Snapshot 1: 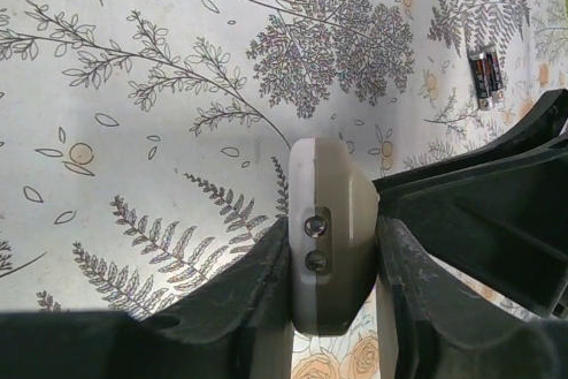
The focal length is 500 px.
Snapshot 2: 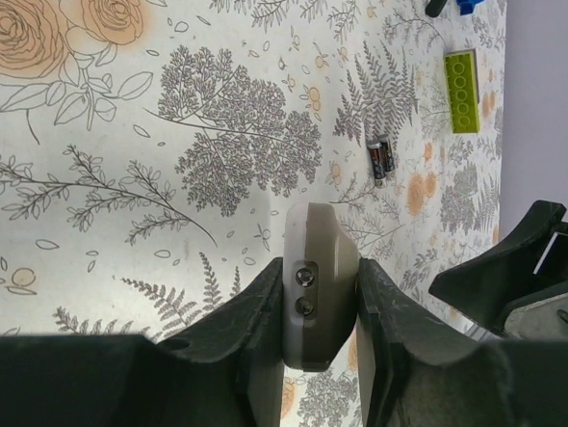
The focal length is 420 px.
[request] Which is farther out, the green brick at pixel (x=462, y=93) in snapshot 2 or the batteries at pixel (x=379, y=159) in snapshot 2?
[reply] The green brick.
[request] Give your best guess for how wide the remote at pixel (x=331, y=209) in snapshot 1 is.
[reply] 2cm.
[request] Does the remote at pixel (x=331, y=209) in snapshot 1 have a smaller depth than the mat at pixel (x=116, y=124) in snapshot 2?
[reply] Yes.
